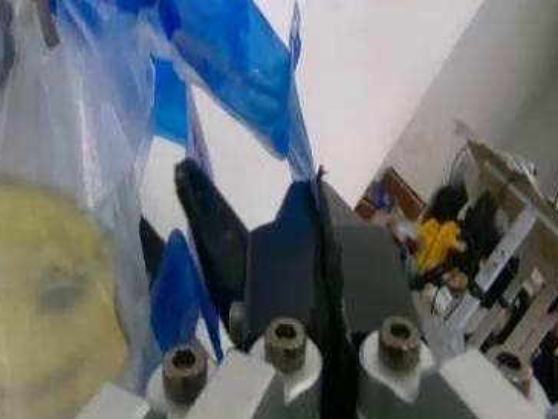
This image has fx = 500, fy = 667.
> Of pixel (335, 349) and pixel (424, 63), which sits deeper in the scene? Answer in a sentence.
Of pixel (335, 349) and pixel (424, 63), the camera is farther from pixel (424, 63).
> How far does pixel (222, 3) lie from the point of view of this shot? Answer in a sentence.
In camera coordinates, pixel (222, 3) has a depth of 12.5 cm.
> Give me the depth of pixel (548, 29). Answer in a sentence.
In camera coordinates, pixel (548, 29) has a depth of 488.9 cm.
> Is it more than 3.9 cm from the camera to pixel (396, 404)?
Yes
